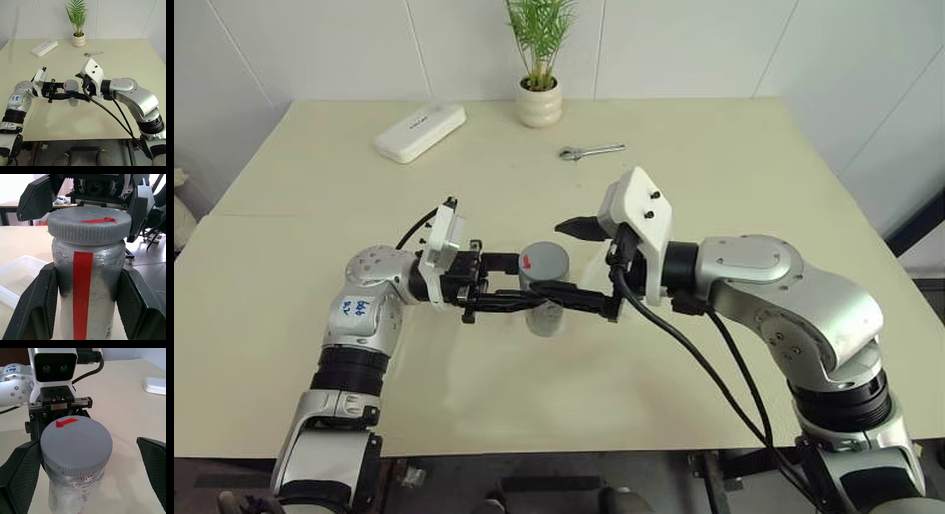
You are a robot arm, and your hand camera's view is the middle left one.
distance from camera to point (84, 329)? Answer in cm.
8.8 centimeters
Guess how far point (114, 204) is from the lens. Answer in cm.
14.4 centimeters
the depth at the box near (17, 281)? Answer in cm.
29.3 centimeters
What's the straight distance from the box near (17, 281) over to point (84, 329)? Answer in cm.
25.2 centimeters
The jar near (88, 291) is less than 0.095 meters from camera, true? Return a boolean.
True
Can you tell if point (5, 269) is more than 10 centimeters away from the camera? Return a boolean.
True
